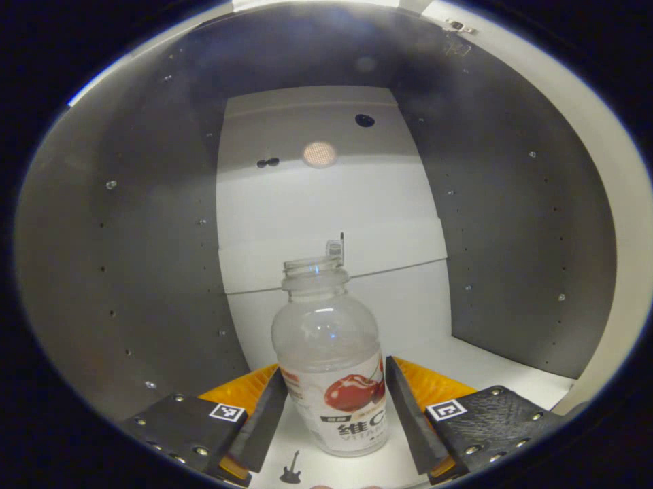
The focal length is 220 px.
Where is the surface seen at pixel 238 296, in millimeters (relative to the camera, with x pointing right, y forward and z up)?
(-132, 298, -88)

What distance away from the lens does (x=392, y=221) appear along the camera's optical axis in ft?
1.082

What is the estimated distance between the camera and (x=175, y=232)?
188 millimetres

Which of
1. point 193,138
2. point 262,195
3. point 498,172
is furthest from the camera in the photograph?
point 262,195

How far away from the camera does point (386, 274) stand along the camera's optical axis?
0.319 m

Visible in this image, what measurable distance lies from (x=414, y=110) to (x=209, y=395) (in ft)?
1.666

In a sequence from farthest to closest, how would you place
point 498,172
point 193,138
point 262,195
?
point 262,195 → point 193,138 → point 498,172

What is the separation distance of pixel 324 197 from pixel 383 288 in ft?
0.600

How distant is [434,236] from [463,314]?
0.158m

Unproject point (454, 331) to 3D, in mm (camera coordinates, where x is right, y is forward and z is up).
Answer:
(228, 311, -175)

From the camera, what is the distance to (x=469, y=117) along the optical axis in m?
0.196

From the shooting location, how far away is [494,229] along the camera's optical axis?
0.214 metres

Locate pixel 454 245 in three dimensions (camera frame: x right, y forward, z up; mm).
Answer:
(205, 308, -1)

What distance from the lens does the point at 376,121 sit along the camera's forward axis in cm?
35.6

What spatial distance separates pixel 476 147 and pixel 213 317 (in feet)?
1.385

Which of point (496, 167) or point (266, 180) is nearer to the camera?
point (496, 167)

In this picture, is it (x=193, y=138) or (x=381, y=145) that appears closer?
(x=193, y=138)

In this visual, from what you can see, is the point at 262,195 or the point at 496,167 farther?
the point at 262,195

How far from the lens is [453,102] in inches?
8.24

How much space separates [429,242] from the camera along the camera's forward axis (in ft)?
1.083

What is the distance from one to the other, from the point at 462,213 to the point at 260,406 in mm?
342

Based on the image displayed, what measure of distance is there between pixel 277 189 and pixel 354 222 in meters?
0.134

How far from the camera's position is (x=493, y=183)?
200 millimetres
